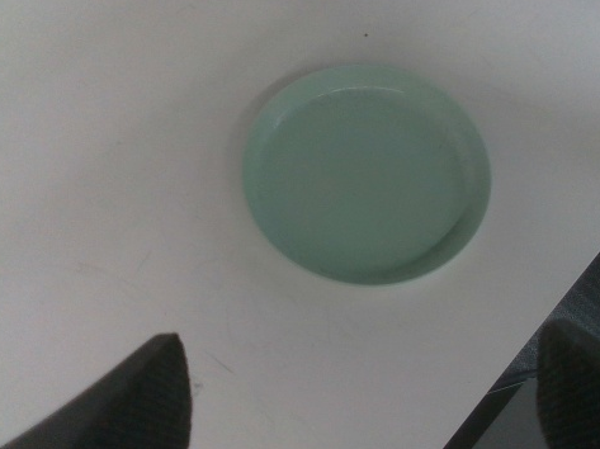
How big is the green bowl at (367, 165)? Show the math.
Real size ≈ 18.5 cm
Opposite edges: (242, 174), (489, 174)
Size in the image = 489 - 242 = 247 px
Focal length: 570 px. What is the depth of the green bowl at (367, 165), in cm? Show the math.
Distance from the camera = focal length · real size / size in the image = 570 · 18.5 / 247 = 42.7 cm
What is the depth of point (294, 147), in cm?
45.0
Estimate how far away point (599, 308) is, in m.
1.22
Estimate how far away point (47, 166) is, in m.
0.44
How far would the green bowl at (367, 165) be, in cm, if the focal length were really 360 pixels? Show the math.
Distance from the camera = focal length · real size / size in the image = 360 · 18.5 / 247 = 27.0 cm
